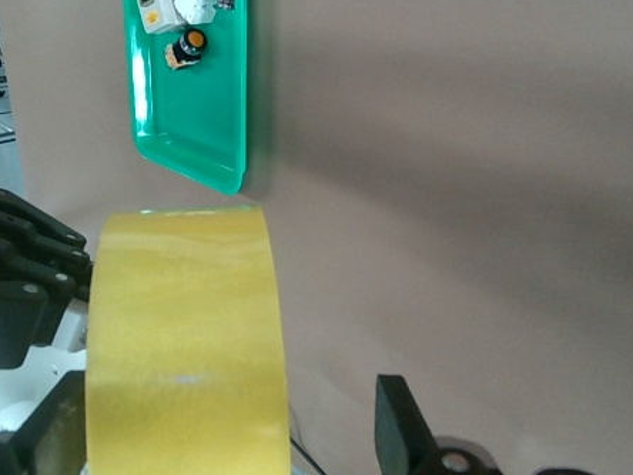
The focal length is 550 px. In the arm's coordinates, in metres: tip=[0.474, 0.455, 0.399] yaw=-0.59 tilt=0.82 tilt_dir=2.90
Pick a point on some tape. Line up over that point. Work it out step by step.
Tape: pixel (184, 375)
Spot straight below the gripper: (239, 392)
Gap right in the image ≈ 0.007 m (measured in the arm's xy plane; from this camera angle, the point appears left of the landing spot)
Gap up in the image ≈ 0.024 m
Image right, in the arm's axes = (cos(yaw), sin(yaw)) = (cos(-0.59), sin(-0.59)) = (0.831, -0.556)
Image up, in the arm's axes = (-sin(yaw), cos(yaw)) = (0.556, 0.831)
Move = gap right × image right + gap up × image up = 0.007 × (0.831, -0.556) + 0.024 × (0.556, 0.831) = (0.019, 0.016) m
Goal = tip + move = (0.474, 0.455) + (0.019, 0.016) = (0.493, 0.471) m
Distance to move = √(0.019² + 0.016²) = 0.025 m
Lined up already (within 0.02 m)? 0.025 ≥ 0.02, so no
